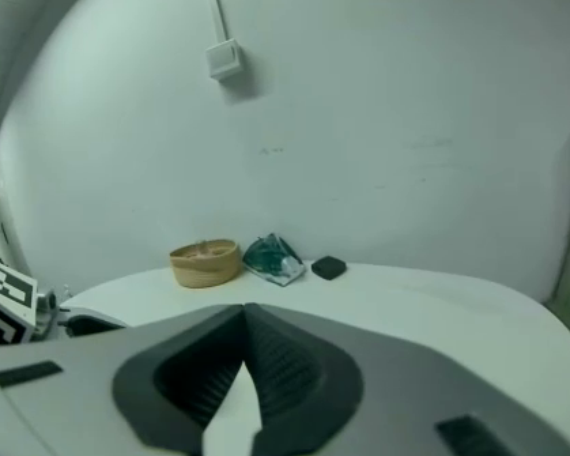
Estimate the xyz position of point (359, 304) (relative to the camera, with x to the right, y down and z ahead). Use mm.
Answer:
(153, 153, 413)

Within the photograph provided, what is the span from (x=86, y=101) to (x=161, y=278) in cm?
84.4

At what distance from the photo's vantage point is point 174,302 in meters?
0.469

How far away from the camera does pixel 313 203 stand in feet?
1.817

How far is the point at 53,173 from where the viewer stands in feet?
2.277

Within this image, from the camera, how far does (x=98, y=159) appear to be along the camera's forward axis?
0.608 m

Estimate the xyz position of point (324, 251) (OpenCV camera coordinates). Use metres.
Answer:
(0.112, 0.065, 0.594)

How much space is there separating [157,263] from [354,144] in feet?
2.642

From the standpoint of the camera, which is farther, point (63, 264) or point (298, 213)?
point (63, 264)

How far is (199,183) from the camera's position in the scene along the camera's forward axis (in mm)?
580

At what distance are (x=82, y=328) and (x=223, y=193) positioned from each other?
48.0 cm

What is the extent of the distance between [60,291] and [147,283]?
5.528 ft

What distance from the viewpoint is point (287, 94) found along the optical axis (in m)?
0.464

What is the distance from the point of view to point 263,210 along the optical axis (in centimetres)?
58.1

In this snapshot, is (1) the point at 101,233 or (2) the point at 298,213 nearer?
(2) the point at 298,213

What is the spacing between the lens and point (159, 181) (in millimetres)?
598

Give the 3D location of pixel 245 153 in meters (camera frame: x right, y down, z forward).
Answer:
(-0.104, -0.205, 0.531)

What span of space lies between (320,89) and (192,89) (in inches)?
14.50

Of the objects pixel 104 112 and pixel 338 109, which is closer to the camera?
pixel 338 109

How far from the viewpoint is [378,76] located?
42.0cm

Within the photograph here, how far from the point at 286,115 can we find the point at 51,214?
158.7cm
